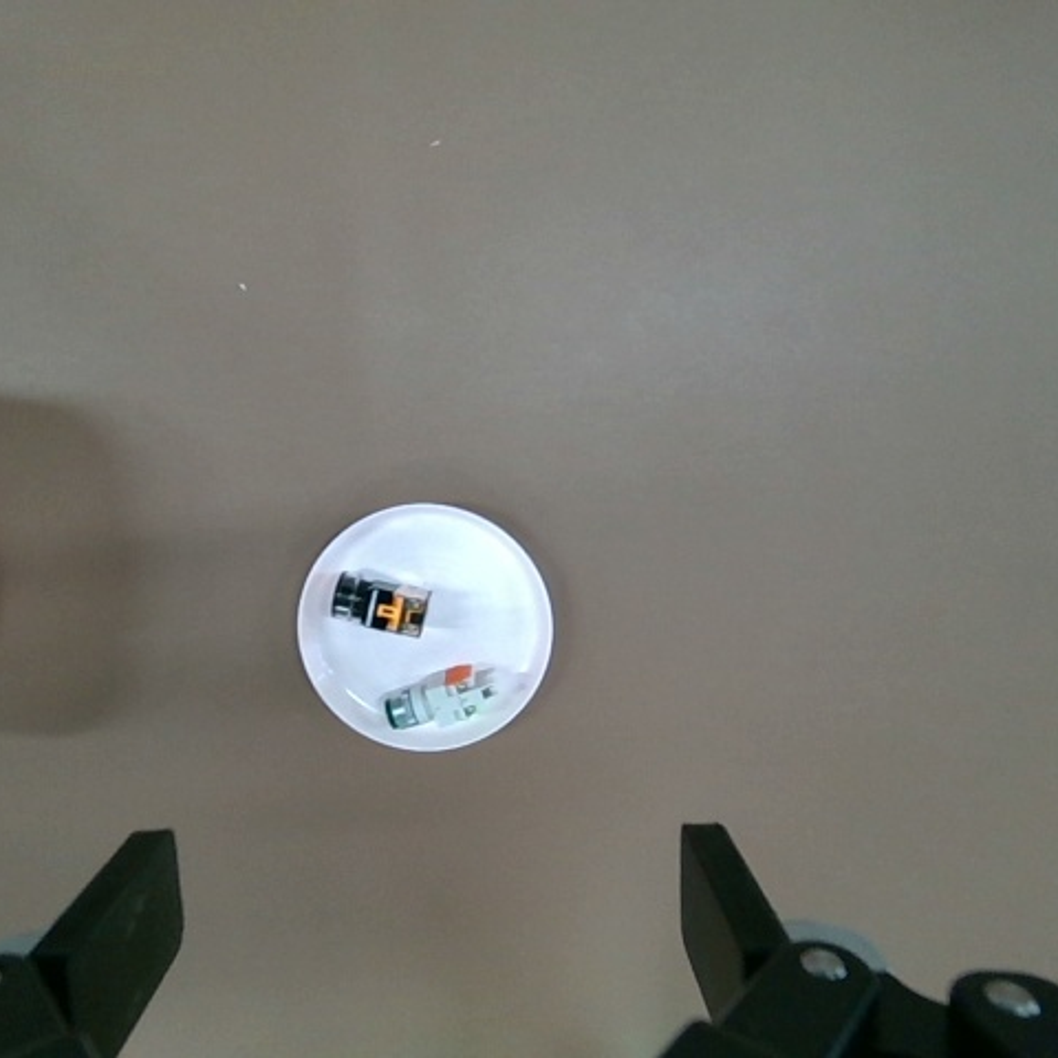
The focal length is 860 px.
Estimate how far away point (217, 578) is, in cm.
63.6
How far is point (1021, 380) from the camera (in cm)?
59.9
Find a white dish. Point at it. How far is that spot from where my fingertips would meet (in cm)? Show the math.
Where the fingertips would meet: pixel (429, 843), depth: about 16.4 cm
White dish: pixel (488, 616), depth: about 62.8 cm
Ahead = object depth - fingertip depth = 62.8 - 16.4 = 46.4 cm
Right of the fingertips: about 1.3 cm
Down from the fingertips: about 0.2 cm
Total distance = sqrt(ahead^2 + right^2 + down^2) = sqrt(46.4^2 + 1.3^2 + 0.2^2) = 46.4 cm
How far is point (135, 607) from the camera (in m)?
0.64
